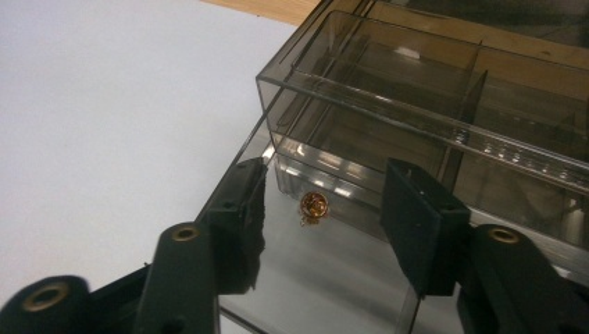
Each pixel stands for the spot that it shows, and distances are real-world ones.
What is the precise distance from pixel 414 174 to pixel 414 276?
0.028 metres

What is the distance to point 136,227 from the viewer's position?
203 millimetres

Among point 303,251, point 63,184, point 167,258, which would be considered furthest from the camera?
point 63,184

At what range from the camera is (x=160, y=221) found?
0.669ft

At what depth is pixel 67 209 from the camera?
0.213m

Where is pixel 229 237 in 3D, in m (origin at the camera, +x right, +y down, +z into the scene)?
(-0.016, 0.018, 0.076)

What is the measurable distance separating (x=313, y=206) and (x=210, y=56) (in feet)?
0.734

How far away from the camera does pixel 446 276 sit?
74 millimetres

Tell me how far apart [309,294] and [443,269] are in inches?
4.62

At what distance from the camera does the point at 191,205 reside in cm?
20.9

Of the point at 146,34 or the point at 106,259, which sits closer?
the point at 106,259

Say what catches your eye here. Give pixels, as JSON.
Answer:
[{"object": "box", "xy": [417, 121]}]

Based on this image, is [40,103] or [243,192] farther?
[40,103]

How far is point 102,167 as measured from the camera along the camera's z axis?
9.03 inches

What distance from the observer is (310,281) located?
179 millimetres

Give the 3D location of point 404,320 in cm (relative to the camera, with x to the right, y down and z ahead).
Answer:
(6.1, 8.5, 16.6)

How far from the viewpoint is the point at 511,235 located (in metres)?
0.067

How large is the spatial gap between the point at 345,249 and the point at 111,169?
182mm
